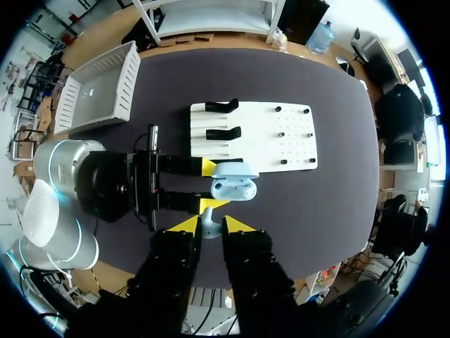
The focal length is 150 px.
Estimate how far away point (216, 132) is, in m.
0.287
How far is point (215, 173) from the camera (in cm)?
14.5
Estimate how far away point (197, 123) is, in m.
0.312
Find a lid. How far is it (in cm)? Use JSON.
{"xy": [238, 170], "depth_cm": 14.1}
